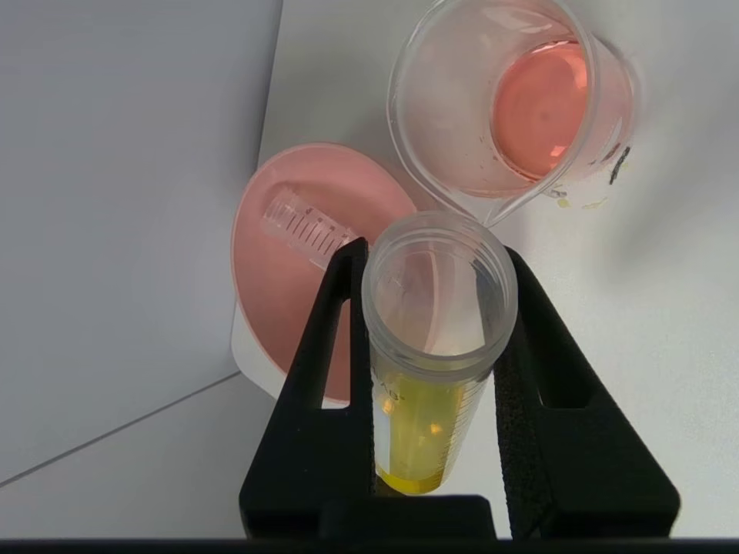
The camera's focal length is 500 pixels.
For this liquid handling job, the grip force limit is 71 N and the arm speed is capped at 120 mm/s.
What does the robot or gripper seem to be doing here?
It seems to be handling a tube of liquid, perhaps to move it or pour it out.
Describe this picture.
A black gripper holds a clear tube of yellow liquid above a pale surface, near a clear beaker of pinkish-red liquid and a pink container with a clear marked tube inside.
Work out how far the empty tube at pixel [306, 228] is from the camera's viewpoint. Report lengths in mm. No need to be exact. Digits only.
300
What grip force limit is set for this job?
The grip force limit is 71 N.
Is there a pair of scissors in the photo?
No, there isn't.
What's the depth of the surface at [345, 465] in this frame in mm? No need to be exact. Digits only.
71
